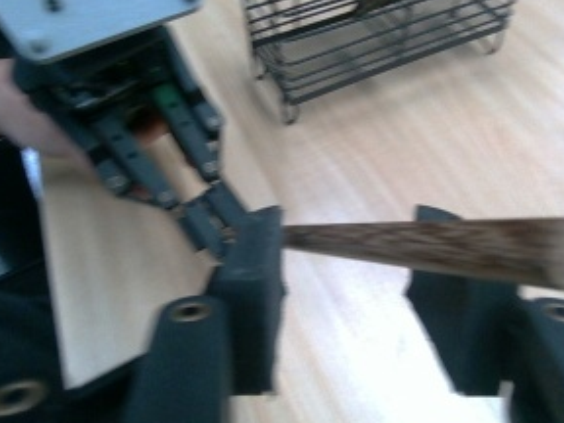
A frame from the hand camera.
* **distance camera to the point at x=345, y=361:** 23 cm
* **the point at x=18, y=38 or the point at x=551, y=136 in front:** the point at x=18, y=38
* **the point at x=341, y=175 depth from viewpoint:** 31 cm
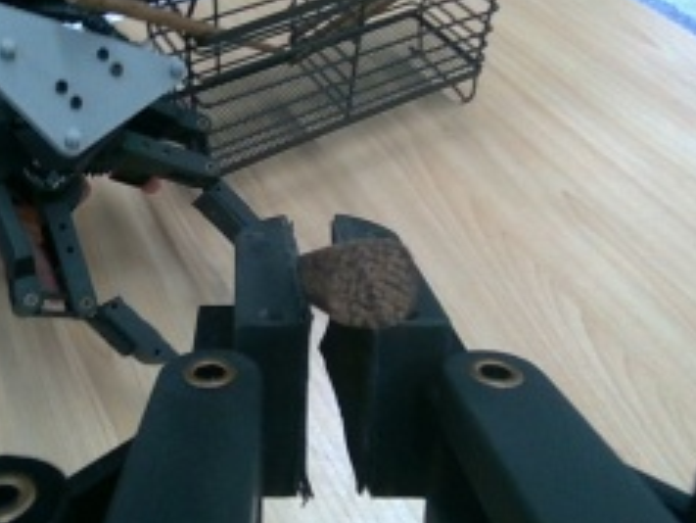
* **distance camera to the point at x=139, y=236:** 37 cm
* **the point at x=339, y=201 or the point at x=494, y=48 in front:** the point at x=339, y=201
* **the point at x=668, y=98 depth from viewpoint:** 48 cm
